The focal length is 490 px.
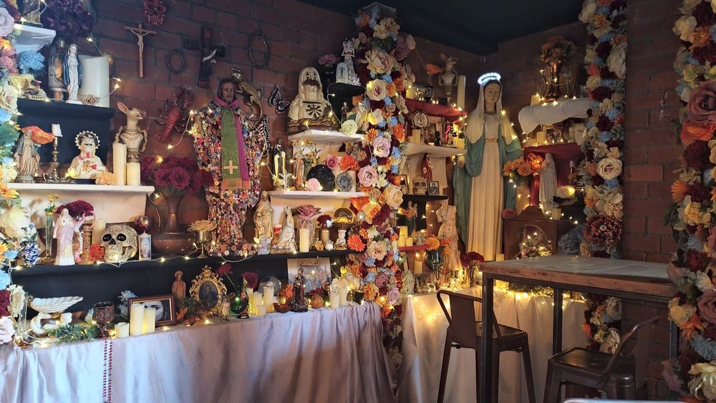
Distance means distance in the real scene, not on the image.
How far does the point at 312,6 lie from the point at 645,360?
10.0 feet

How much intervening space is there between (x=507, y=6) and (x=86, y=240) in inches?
132

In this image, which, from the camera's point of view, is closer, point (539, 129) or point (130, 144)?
point (130, 144)

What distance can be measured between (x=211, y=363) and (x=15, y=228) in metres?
1.21

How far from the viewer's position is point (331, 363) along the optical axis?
3.22m

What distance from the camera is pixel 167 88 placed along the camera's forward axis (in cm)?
301

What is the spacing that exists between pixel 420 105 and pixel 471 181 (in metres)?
0.88

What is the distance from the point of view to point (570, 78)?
13.2 feet

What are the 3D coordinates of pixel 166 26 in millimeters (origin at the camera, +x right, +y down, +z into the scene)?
(-1178, -1079, 3006)

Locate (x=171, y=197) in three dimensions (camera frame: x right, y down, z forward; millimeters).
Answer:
(-1089, -25, 2854)

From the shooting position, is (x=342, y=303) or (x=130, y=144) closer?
(x=130, y=144)

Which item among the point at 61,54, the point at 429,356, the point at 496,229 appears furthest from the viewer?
the point at 496,229

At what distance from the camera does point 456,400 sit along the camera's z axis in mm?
3637

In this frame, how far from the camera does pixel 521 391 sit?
11.9 ft

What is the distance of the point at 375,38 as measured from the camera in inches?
141

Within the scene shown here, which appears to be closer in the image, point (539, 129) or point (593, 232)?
point (593, 232)

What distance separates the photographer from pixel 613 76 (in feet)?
10.3

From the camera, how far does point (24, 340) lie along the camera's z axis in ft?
7.64

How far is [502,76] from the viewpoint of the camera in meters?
4.68

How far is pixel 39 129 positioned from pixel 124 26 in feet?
2.60

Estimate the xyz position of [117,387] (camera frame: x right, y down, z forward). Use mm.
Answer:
(-1206, 935, 2455)

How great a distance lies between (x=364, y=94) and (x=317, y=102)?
379 mm

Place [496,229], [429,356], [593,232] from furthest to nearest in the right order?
[496,229], [429,356], [593,232]
